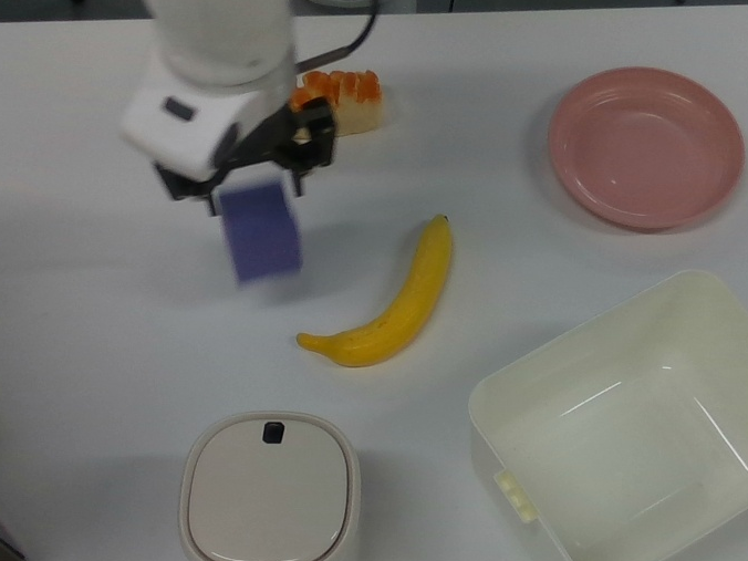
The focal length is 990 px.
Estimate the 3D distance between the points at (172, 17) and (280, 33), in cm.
7.4
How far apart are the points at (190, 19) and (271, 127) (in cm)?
14.3
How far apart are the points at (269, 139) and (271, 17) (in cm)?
13.6
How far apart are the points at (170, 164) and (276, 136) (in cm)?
10.1
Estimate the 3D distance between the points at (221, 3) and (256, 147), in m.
0.17
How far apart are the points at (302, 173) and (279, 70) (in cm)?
18.1
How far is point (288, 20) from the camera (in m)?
0.62
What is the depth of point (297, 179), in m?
0.82
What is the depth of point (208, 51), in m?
0.59
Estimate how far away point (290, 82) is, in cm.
65.8
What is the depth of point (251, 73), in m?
0.61
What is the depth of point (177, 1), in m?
0.55
